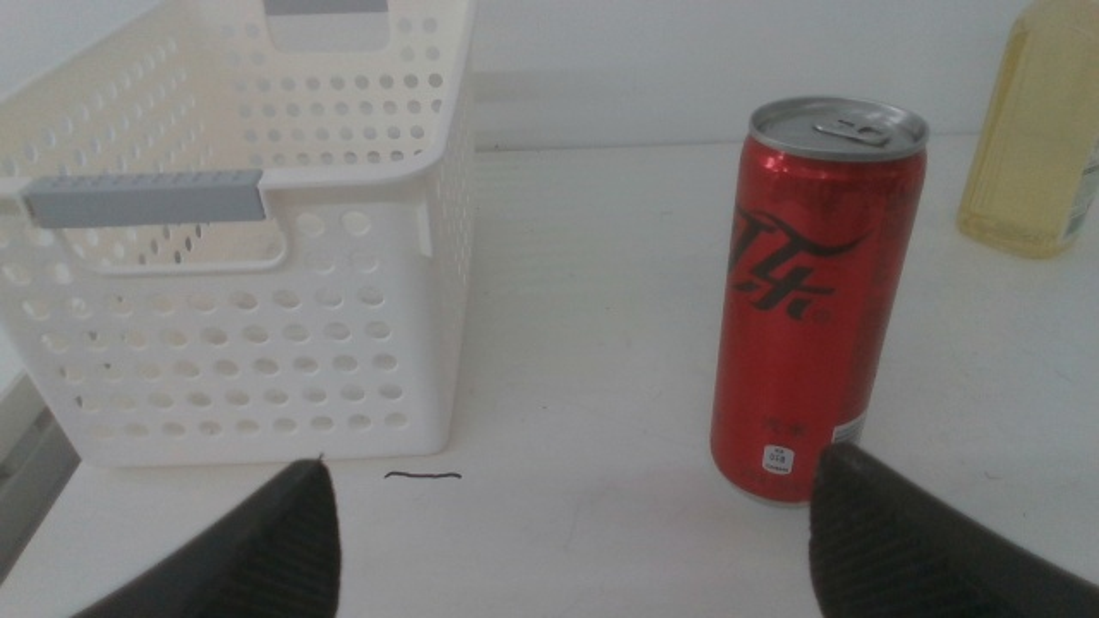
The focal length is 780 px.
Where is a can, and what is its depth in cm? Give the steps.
Location: (818, 318)
Edges: (726, 286), (890, 313)
Size in pixels = sqrt((890 - 726)**2 + (313 - 286)**2) = 166 px
True size ~ 5.2 cm
Distance = focal length * true size / size in pixels = 780 * 5.2 / 166 = 24.4 cm
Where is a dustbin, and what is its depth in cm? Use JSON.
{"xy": [241, 327], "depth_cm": 27.3}
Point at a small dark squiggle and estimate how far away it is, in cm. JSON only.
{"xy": [423, 476], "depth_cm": 32.3}
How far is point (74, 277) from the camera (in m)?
0.260
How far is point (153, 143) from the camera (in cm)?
41.3
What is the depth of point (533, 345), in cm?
39.7
